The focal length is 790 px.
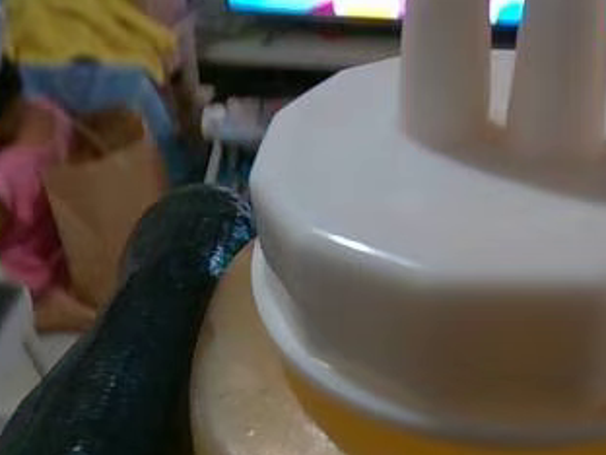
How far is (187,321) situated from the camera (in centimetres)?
6.6

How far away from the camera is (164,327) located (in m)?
0.065

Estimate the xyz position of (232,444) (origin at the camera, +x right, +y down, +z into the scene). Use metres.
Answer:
(-0.005, 0.016, 0.058)

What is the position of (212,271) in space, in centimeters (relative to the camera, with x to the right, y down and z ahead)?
(-0.8, 0.4, 7.1)

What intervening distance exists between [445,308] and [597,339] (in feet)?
0.038

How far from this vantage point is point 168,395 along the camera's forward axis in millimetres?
62

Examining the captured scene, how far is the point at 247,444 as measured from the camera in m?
0.058

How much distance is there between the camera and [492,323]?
0.176 feet

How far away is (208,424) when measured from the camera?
6.0cm

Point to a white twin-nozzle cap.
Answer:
(502, 378)

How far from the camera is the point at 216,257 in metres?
0.072

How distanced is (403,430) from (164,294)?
0.080ft

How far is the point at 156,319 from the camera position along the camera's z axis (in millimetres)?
66
